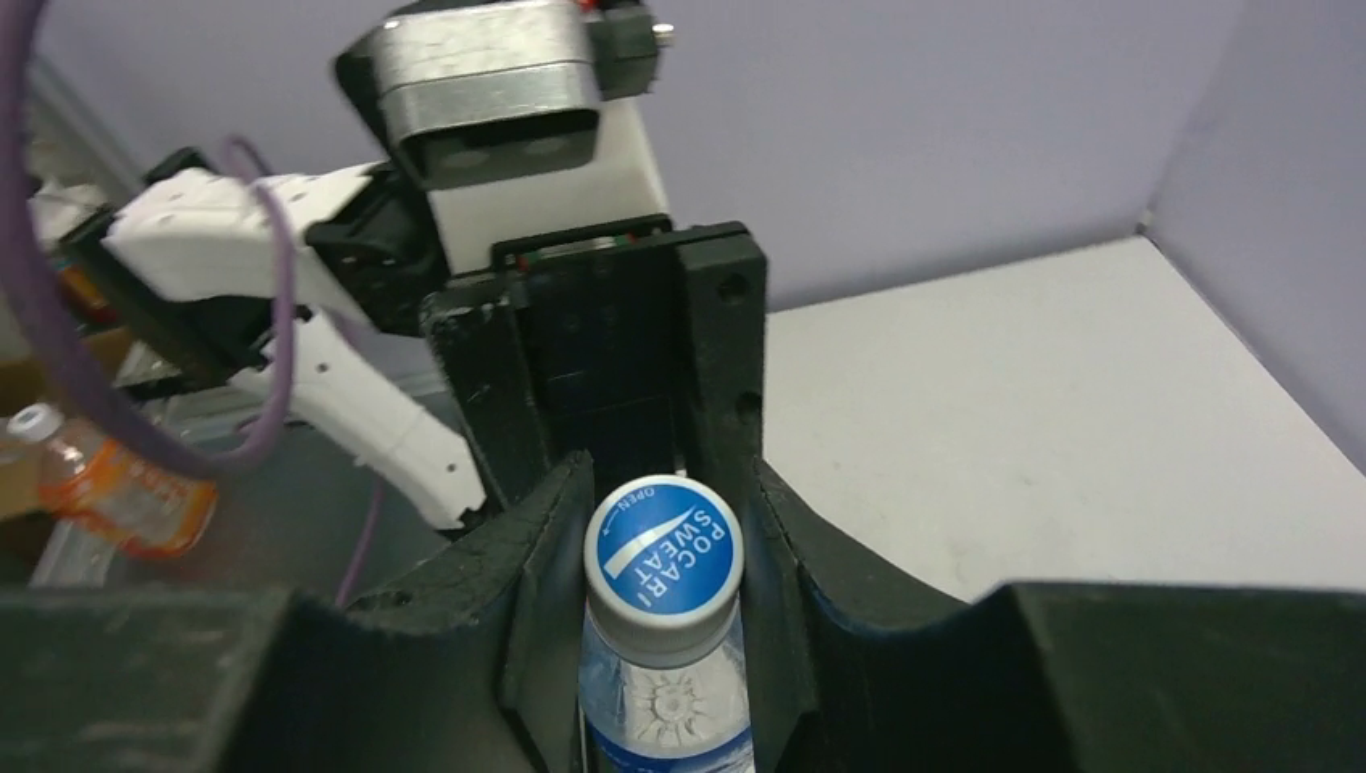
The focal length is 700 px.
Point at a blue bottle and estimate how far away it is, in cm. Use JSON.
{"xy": [661, 667], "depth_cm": 12.8}
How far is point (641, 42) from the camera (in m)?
0.14
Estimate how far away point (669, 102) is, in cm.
64.5
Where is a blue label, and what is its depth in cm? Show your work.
Pixel: (666, 543)
Opposite edges: (604, 519), (725, 580)
Span in pixels = sqrt((725 - 604)^2 + (580 - 519)^2) = 136 px
Actual span ≈ 2.4 cm
Distance = focal length * actual span / span in pixels = 700 * 2.4 / 136 = 12.4 cm
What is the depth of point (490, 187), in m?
0.17
